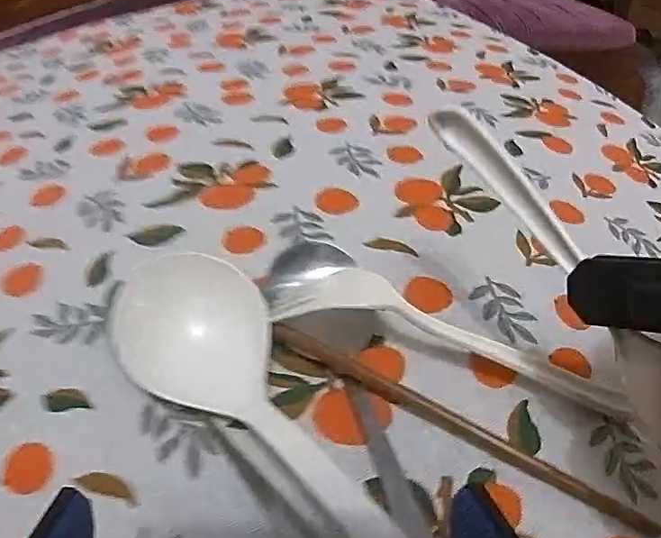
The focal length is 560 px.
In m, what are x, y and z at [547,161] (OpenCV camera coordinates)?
(0.134, -0.069, 0.323)

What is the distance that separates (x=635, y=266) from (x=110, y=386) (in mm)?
179

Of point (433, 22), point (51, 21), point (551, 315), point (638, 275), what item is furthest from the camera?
point (51, 21)

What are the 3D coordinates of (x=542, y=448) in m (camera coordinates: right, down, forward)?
(0.077, 0.061, 0.179)

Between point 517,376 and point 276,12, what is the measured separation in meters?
0.46

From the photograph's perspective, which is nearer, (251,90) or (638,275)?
(638,275)

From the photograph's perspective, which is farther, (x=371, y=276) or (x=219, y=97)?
(x=219, y=97)

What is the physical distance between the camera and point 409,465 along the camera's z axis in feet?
0.57

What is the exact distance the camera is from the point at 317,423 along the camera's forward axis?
18.5cm

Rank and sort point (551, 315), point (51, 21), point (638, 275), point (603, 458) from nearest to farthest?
point (638, 275), point (603, 458), point (551, 315), point (51, 21)

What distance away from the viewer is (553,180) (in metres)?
0.31

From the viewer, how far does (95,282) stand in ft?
0.76

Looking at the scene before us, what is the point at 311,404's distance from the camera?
0.623 feet

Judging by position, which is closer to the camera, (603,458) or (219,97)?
(603,458)

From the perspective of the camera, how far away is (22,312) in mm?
218

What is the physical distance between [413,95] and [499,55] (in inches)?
5.62

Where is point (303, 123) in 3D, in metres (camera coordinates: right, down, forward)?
(-0.016, -0.092, 0.339)

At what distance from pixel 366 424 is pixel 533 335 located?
8.4 centimetres

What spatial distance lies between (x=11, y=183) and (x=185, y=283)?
7.05 inches

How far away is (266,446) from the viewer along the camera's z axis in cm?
17.7

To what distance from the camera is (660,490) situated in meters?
0.17

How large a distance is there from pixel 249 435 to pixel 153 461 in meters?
0.03

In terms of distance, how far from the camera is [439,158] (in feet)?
1.03
